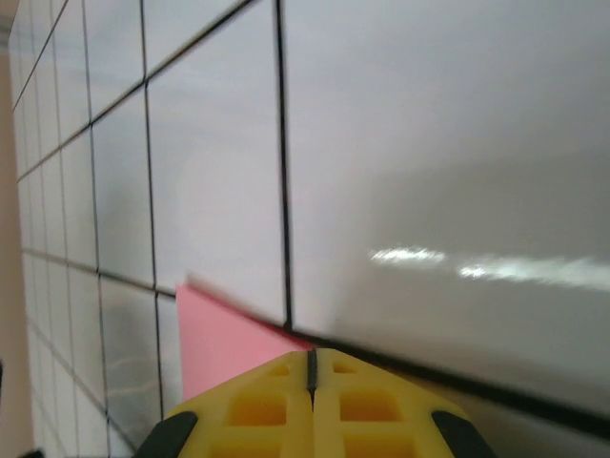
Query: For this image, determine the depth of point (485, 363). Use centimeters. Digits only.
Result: 6.9
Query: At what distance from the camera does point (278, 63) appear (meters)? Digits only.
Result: 0.106
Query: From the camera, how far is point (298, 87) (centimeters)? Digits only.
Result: 10.1
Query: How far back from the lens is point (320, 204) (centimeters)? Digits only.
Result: 9.7
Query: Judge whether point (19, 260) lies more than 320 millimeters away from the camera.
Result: yes
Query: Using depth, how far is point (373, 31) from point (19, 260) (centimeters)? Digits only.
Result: 66.8
